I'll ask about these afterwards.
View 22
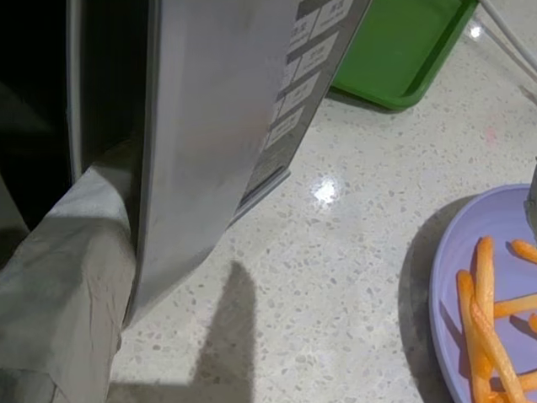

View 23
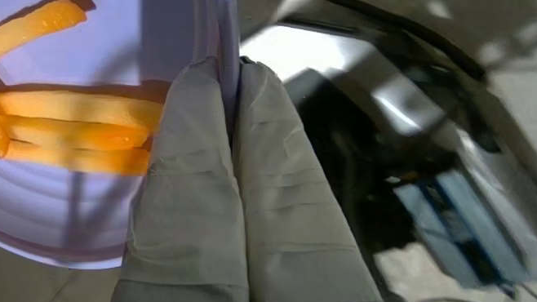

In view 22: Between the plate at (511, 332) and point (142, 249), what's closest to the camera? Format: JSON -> {"value": "point (142, 249)"}
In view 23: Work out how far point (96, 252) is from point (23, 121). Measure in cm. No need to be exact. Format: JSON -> {"value_cm": 5}
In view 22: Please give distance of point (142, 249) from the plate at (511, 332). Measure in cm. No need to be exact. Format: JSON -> {"value_cm": 25}
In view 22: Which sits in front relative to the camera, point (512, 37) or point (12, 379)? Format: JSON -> {"value": "point (12, 379)"}
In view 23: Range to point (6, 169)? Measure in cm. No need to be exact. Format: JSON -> {"value_cm": 18}
